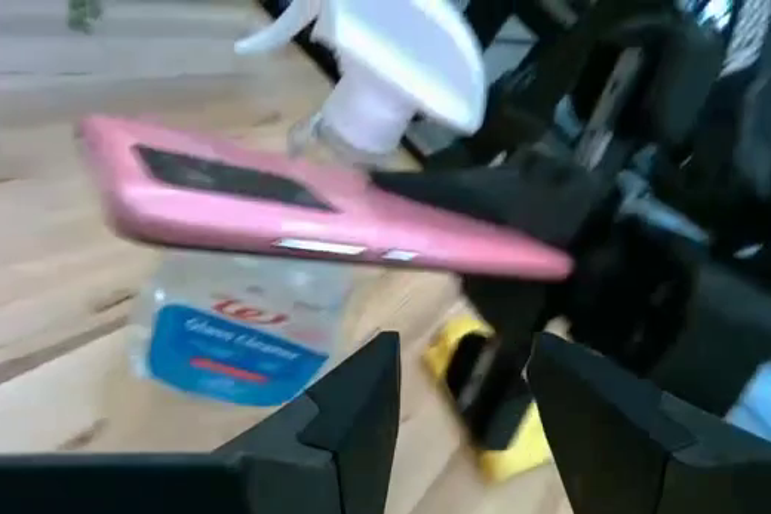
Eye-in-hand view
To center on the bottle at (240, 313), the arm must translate left.
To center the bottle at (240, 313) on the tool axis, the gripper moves 0.109 m to the left and 0.051 m down.
